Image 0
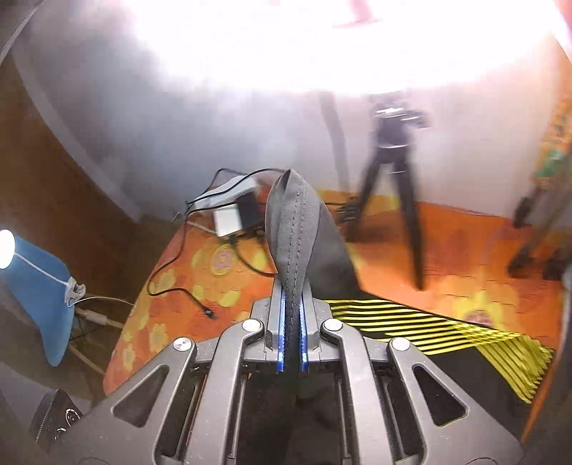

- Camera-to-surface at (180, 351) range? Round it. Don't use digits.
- six centimetres
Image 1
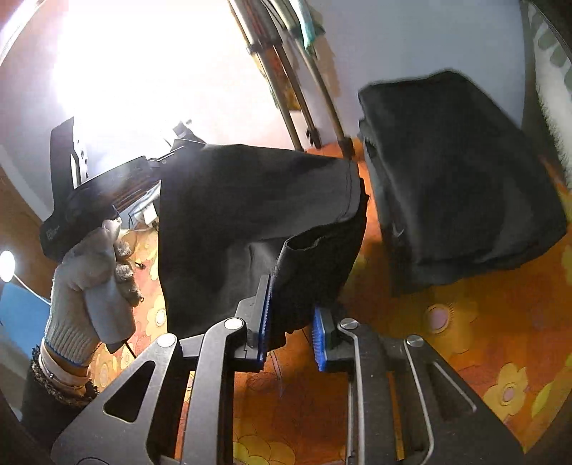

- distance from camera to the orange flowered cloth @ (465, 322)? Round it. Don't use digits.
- sixteen centimetres
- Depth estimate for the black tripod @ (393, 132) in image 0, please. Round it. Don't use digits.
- thirteen centimetres
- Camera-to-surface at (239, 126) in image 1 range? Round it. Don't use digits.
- forty-four centimetres
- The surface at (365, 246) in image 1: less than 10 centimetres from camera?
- no
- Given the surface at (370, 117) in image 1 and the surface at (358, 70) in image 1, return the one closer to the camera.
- the surface at (370, 117) in image 1
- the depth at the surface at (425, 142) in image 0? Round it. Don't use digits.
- twenty-one centimetres
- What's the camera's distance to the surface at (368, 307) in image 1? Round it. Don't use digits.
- twenty-two centimetres
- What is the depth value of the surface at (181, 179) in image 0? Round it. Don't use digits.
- fifty-eight centimetres
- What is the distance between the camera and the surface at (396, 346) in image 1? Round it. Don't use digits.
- six centimetres
